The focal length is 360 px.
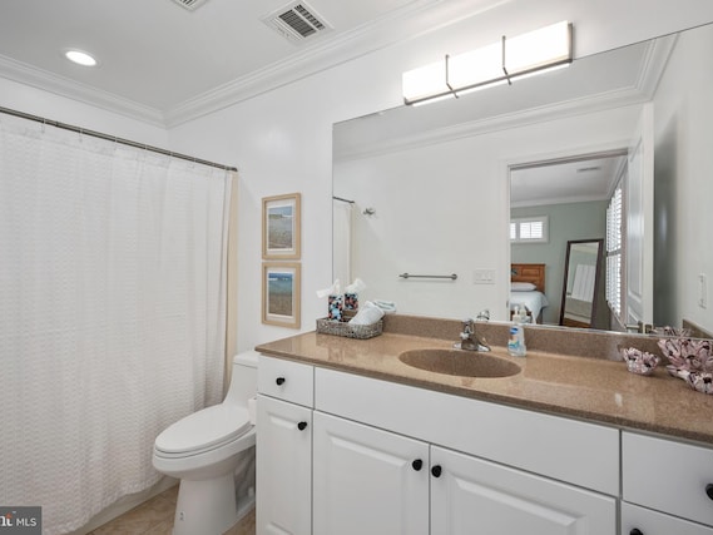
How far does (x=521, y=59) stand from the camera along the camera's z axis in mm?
1406

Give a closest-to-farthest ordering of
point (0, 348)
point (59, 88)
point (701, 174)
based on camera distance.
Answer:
point (701, 174) → point (0, 348) → point (59, 88)

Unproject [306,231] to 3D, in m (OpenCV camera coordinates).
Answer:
(-0.29, -0.21, 2.03)

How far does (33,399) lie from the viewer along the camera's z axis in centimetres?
153

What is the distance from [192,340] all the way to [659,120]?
7.87 ft

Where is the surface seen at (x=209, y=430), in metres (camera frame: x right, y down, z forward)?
(-0.71, 0.78, 1.71)

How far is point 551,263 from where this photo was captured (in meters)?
1.46

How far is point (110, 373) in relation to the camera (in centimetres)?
176

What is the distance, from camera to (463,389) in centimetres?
103

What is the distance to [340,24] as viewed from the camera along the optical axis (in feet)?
5.60

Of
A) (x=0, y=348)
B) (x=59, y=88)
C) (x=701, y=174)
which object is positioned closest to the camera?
(x=701, y=174)

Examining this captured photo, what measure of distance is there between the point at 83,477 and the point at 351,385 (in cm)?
145

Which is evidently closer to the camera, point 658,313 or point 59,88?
point 658,313

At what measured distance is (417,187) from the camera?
1750mm

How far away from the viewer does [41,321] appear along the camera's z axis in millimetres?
1547

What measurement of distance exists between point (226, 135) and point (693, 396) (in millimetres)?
2620

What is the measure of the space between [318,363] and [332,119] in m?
1.31

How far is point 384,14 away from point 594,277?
4.83 ft

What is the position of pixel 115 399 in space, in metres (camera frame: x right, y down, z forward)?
(-1.21, 0.66, 1.78)

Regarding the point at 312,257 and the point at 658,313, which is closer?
the point at 658,313

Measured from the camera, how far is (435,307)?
1697 mm

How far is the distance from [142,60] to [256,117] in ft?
2.18
